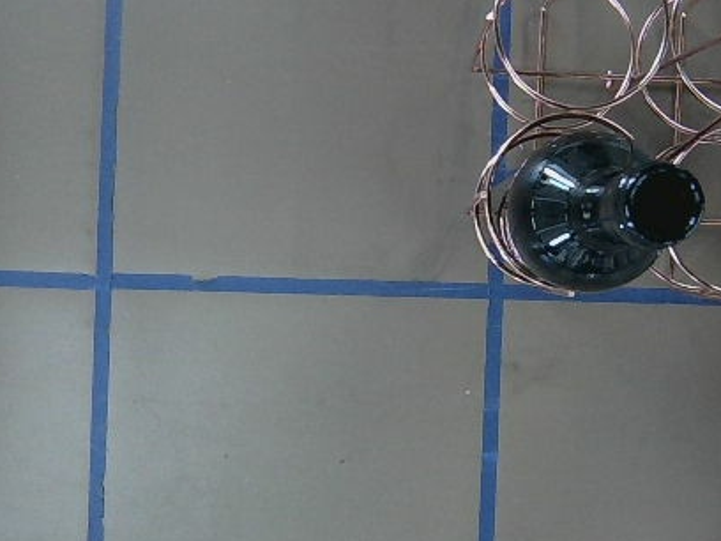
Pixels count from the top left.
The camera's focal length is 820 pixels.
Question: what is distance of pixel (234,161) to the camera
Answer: 20.3 inches.

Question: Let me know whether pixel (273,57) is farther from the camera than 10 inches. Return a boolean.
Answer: true

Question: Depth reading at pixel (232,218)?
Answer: About 20.3 inches from the camera.

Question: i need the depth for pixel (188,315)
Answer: Its depth is about 20.4 inches.

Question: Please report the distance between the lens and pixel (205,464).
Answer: 20.5 inches or so.

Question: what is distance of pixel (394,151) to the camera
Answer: Close to 20.0 inches.

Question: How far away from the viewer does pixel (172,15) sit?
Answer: Close to 20.3 inches.

